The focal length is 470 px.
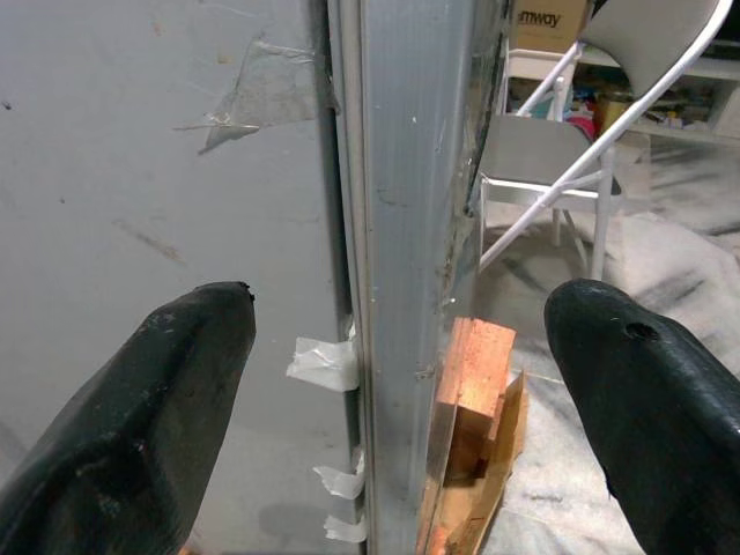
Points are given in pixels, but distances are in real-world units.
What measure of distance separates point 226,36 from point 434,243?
93 millimetres

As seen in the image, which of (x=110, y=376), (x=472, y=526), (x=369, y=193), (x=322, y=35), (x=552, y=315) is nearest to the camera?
(x=110, y=376)

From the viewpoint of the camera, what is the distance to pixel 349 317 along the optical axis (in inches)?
8.31

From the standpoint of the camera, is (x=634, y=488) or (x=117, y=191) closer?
(x=634, y=488)

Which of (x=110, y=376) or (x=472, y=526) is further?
(x=472, y=526)

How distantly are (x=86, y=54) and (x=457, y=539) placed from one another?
0.80 m

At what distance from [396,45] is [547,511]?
87.8cm

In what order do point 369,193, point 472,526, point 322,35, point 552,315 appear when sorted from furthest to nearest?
point 472,526
point 369,193
point 322,35
point 552,315

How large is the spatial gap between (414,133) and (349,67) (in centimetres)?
2.7

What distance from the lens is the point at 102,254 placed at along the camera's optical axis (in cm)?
22.0

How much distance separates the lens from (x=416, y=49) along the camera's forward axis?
0.413ft

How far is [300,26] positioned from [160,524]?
0.398ft

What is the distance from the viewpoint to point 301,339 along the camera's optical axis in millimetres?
221

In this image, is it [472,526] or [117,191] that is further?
[472,526]

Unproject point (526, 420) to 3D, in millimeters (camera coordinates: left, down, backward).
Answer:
(-305, 287, -941)

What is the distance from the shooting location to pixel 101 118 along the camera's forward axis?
0.546 ft

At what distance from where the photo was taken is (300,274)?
0.19 m

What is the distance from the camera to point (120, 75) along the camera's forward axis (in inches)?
6.00

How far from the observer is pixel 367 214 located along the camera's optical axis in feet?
0.55

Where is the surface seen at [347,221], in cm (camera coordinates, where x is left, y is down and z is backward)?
(1.0, -2.0, -17.4)

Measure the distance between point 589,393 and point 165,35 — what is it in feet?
0.49

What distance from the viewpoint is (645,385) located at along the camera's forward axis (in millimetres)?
69

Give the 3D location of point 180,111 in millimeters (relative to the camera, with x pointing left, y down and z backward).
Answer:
(64, -55, -156)
